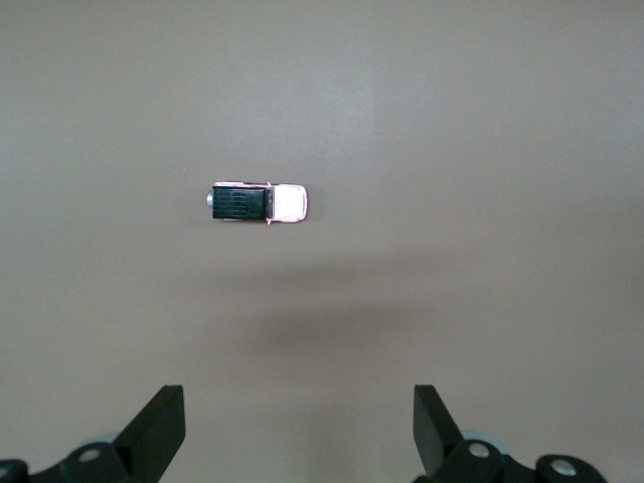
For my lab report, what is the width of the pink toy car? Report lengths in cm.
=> 4.8
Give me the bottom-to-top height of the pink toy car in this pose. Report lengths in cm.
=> 3.6
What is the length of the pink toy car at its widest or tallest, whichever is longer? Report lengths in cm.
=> 13.2
